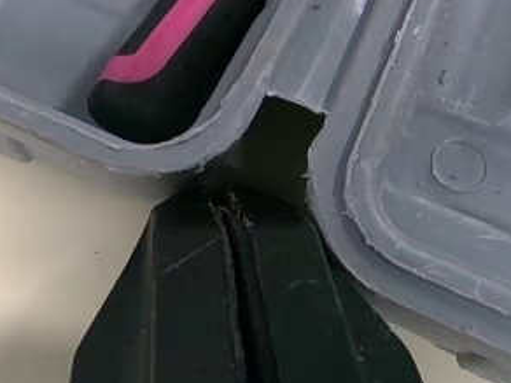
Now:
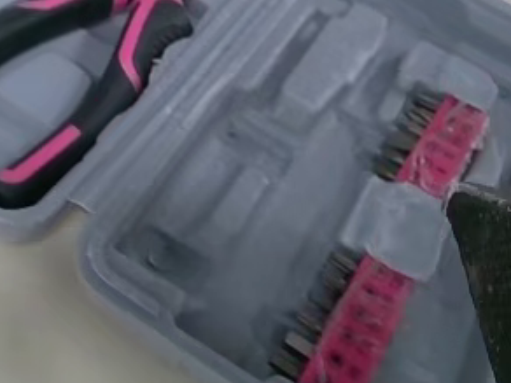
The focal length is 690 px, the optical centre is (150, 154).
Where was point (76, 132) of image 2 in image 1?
moved
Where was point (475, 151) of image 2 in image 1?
out of view
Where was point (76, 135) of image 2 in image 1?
moved
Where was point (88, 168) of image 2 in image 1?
moved
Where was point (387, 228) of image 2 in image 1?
out of view
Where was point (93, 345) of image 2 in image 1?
out of view
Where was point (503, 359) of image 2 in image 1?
on the gripper
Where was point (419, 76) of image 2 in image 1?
out of view
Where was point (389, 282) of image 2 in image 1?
out of view
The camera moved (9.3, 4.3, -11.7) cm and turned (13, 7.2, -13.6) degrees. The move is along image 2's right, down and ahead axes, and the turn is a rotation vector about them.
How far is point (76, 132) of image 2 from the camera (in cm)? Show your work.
Match in image 1: it moved, so can't triangulate
Estimated depth ~ 19.9 cm
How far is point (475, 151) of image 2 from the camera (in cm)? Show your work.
Match in image 1: out of view, so can't triangulate
Estimated depth ~ 22.5 cm
